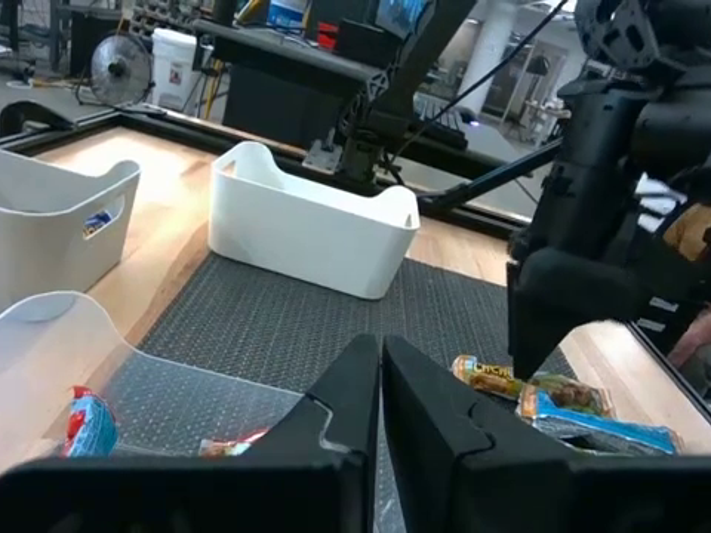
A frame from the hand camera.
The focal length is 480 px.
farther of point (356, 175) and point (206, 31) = point (206, 31)
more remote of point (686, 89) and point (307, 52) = point (307, 52)
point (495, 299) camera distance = 58.0 centimetres
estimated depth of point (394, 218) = 54.2 centimetres
